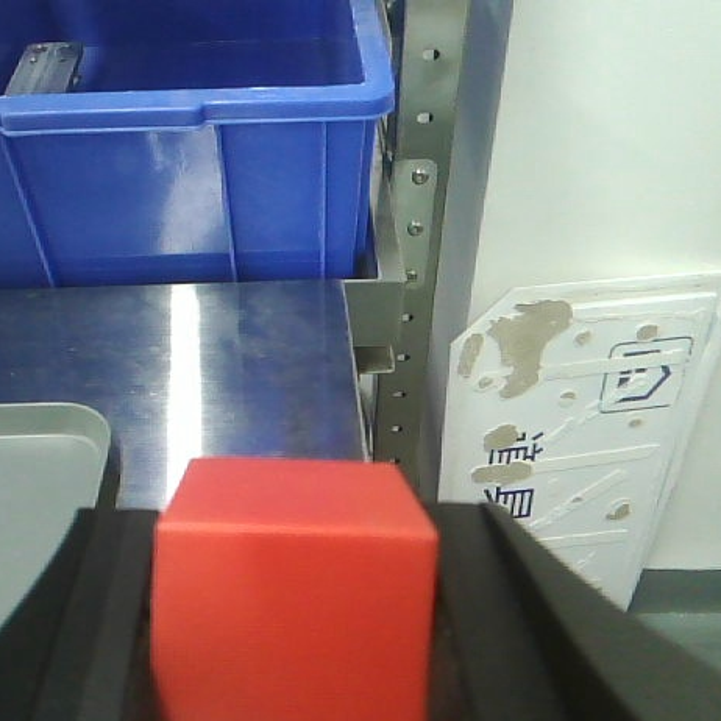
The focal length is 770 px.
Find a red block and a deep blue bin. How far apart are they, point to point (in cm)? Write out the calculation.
Red block: at (291, 615), depth ~ 8.8 cm
Deep blue bin: at (203, 156), depth ~ 49.7 cm
Gap in the image plane ~ 16.2 cm
Depth gap = 49.7 - 8.8 = 40.9 cm
Total distance = sqrt(gap in the image plane**2 + depth gap**2) = sqrt(16.2**2 + 40.9**2) = 44.0 cm
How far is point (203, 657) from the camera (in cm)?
8.9
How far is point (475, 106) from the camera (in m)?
0.761
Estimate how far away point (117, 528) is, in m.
0.102
